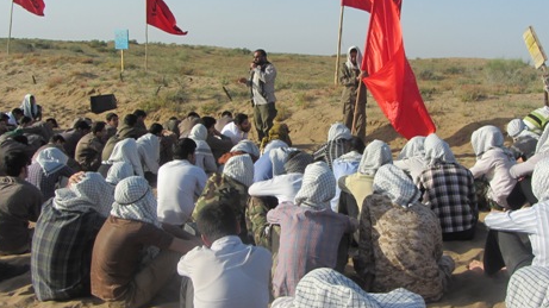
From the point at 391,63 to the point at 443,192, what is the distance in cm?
338

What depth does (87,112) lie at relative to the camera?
1660cm

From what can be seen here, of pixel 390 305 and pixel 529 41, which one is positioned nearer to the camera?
pixel 390 305

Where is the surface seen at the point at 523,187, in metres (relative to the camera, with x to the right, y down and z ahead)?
(2.18, 0.29, 5.31)

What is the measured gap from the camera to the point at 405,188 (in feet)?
13.1

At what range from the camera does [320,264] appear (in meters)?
3.88

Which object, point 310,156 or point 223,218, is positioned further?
point 310,156

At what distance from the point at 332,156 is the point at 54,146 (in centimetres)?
339

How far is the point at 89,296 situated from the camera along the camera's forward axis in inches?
186

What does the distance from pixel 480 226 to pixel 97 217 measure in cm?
344

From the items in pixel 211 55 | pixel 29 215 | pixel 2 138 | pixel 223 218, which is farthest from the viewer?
pixel 211 55

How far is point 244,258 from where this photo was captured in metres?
3.12

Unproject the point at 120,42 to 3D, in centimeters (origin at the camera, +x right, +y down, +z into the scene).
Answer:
(-486, -355, 1989)

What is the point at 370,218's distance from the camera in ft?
13.5

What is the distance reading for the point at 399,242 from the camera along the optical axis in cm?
401

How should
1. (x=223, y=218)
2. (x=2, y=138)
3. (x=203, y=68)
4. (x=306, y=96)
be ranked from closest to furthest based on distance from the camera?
(x=223, y=218) < (x=2, y=138) < (x=306, y=96) < (x=203, y=68)

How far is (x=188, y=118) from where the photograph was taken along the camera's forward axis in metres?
9.80

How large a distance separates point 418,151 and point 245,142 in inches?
79.2

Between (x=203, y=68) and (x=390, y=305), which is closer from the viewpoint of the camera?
(x=390, y=305)

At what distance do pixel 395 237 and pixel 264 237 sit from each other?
1.10 m

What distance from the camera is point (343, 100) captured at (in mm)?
10446

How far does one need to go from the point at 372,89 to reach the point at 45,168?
4.24m

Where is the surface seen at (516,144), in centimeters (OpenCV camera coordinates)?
(281, -11, 703)
